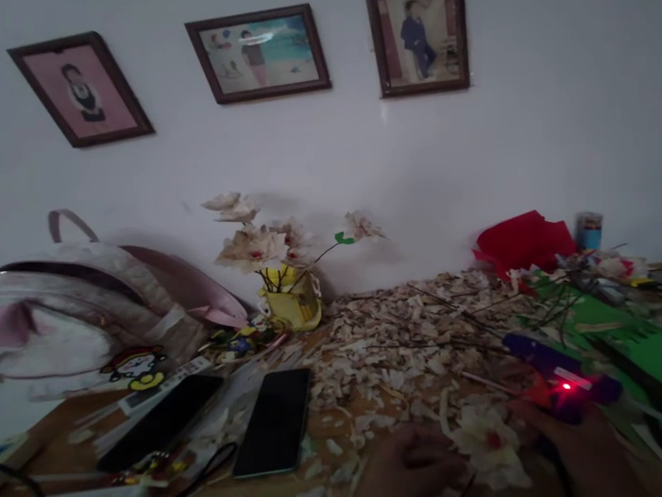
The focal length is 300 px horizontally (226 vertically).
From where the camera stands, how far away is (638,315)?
436mm

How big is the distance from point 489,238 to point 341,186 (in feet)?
1.155

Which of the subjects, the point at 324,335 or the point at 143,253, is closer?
the point at 324,335

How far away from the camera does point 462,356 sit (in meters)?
0.442

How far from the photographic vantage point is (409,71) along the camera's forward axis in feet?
1.468

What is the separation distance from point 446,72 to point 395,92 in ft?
0.309

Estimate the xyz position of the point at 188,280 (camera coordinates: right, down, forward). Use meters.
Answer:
(-0.300, 0.086, 0.701)

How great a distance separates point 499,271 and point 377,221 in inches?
10.65

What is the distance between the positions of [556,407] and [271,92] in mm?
678

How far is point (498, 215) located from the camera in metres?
0.575

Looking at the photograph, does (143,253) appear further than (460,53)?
Yes

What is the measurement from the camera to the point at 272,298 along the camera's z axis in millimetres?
603

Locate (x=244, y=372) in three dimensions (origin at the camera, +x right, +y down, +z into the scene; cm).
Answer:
(-13.6, 26.8, 54.3)

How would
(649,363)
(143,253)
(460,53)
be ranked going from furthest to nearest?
(143,253) > (460,53) > (649,363)

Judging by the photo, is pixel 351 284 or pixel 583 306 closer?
pixel 583 306

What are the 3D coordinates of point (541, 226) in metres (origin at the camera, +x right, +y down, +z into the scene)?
(0.454, -0.062, 0.576)

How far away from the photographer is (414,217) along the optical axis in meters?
0.602

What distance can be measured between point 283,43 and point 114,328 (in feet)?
2.082

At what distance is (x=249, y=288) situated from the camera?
74.5 cm

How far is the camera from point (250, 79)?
19.30 inches

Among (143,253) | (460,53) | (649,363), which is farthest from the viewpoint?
(143,253)

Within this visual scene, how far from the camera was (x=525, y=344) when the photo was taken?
29.8 centimetres

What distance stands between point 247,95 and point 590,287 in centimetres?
75.9
